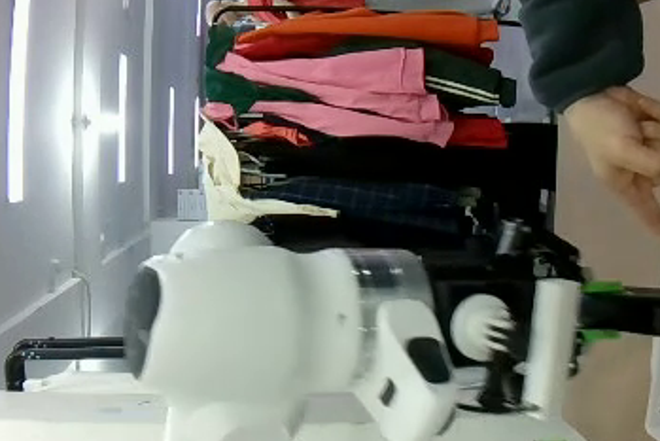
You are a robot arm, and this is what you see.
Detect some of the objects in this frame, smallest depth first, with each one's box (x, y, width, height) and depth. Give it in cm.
1. pink jacket: [217, 47, 231, 76], 181.0 cm
2. pink jacket: [252, 100, 202, 48], 185.7 cm
3. orange garment: [236, 9, 263, 44], 188.2 cm

